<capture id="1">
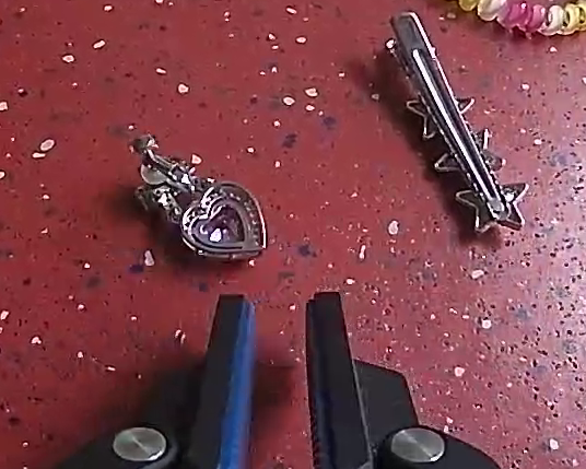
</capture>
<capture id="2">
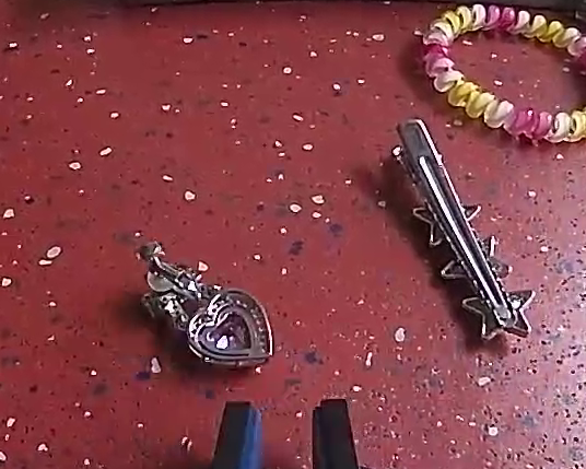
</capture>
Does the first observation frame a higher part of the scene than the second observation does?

No.

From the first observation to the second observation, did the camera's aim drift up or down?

Up.

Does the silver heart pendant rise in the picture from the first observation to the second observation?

No.

